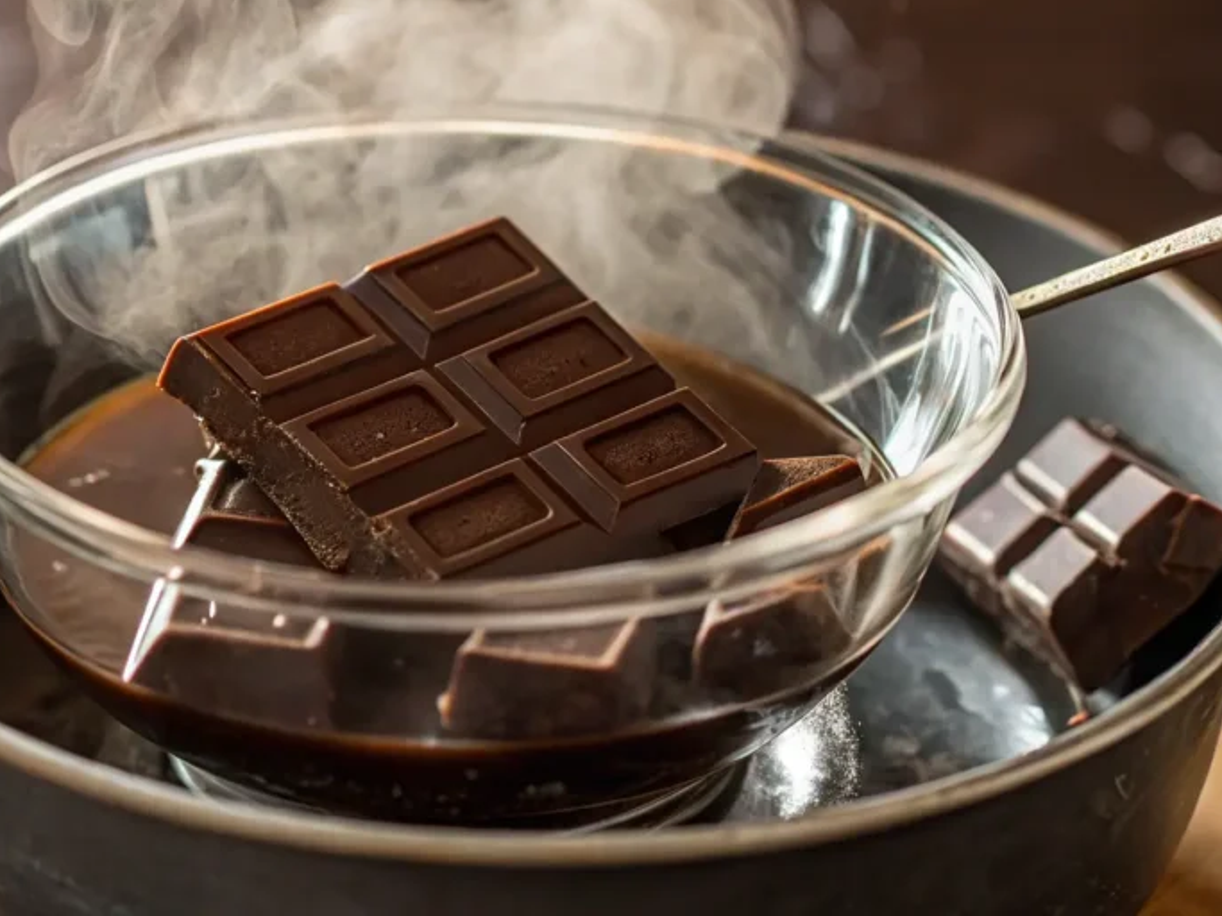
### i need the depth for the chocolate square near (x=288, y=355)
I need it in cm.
46.7 centimeters

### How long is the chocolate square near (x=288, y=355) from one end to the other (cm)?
4.0 centimeters

